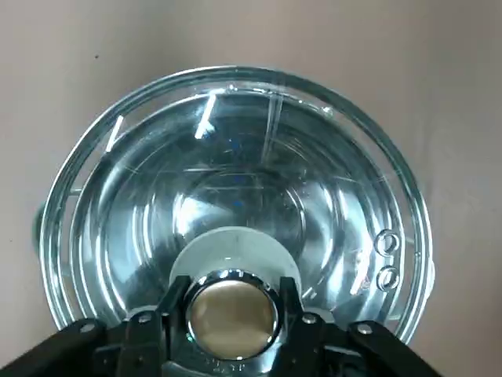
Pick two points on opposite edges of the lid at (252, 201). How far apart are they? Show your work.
True size ≈ 22.2 cm
Opposite edges: (50, 193), (425, 208)
Size in the image = √((425 − 50)² + (208 − 193)²) = 375 px
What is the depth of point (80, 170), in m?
0.181
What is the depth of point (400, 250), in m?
0.194
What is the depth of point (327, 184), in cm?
21.6
